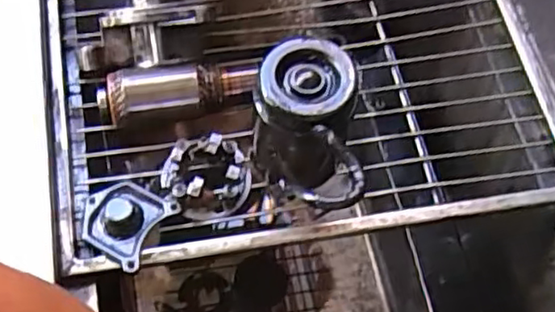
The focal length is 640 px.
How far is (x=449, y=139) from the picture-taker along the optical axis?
56.6cm

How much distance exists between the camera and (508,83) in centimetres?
59.5

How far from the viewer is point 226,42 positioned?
0.609 metres

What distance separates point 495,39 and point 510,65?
31 mm

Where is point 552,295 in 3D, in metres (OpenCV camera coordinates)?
(0.231, 0.120, 0.571)

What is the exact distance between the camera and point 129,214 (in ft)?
1.613

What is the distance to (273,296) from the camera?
84.7 cm

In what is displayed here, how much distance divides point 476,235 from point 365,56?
224mm

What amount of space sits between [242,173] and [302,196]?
109mm

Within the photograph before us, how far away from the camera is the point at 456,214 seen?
1.719 feet

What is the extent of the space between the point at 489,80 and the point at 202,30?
0.261 m

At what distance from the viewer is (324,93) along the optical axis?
0.446m

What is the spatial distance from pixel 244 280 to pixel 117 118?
38.5cm

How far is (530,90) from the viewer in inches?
23.07

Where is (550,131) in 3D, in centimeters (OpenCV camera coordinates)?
(22.7, -1.9, 57.0)

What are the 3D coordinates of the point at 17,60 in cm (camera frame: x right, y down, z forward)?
(-33.2, -12.2, 78.9)

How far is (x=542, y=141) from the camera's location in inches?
22.56
